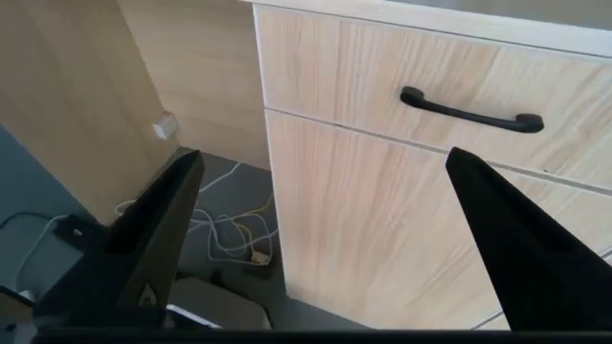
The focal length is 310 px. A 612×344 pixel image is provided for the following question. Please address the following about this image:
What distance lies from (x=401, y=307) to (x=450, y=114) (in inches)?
25.94

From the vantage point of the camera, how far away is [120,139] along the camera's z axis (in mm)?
1163

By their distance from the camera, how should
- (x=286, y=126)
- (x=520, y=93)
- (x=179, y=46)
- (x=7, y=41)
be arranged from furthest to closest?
(x=179, y=46) > (x=7, y=41) > (x=286, y=126) > (x=520, y=93)

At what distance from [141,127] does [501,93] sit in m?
1.272

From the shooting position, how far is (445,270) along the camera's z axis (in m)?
0.596

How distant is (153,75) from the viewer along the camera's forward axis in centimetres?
114.8

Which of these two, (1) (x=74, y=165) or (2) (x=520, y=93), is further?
(1) (x=74, y=165)

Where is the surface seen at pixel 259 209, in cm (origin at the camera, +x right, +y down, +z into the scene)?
(-18.2, 15.3, 124.2)

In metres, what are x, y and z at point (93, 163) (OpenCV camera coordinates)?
(-0.745, -0.027, 1.082)

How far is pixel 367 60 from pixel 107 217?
1268 millimetres

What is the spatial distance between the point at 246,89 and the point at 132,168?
0.609 metres

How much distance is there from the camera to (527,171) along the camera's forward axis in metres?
0.359

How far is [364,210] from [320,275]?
37.6cm

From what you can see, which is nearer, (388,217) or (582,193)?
(582,193)

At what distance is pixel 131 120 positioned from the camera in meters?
1.185

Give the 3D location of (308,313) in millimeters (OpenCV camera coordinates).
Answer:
(11, 482, 1048)

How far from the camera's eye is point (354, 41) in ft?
0.997

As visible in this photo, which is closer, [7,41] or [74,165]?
[7,41]

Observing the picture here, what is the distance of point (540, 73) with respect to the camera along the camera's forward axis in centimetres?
27.4

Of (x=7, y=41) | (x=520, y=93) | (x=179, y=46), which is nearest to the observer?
(x=520, y=93)

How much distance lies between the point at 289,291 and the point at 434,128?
0.844m

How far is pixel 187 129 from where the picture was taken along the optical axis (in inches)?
52.33

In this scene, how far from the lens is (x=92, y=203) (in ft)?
3.711
